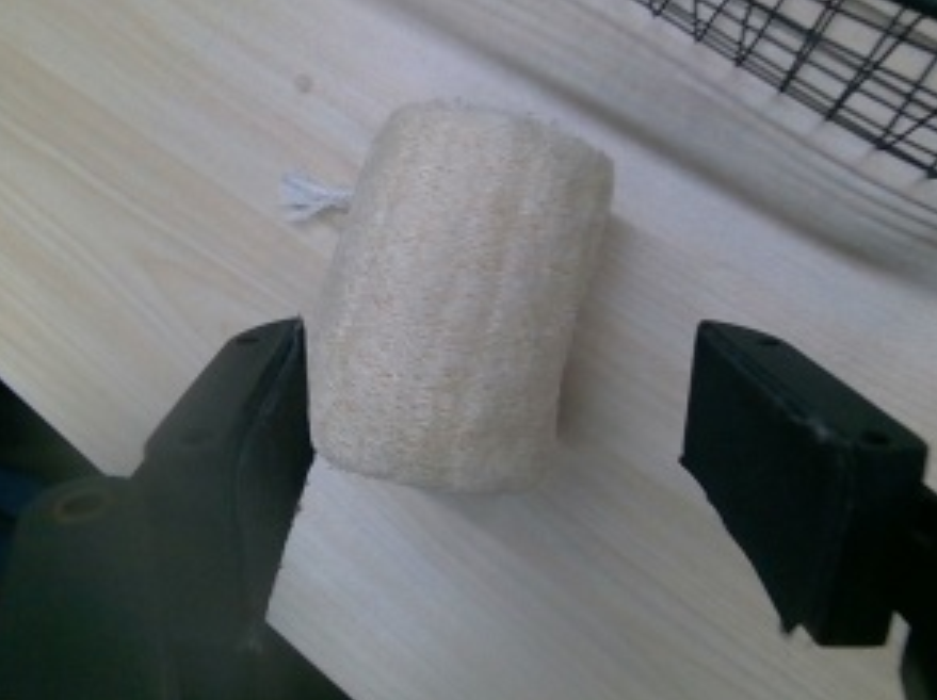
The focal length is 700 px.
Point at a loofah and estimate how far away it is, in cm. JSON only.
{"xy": [455, 305], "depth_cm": 14.1}
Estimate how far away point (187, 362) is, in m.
0.233
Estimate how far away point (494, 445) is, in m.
0.144
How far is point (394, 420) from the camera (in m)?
0.140
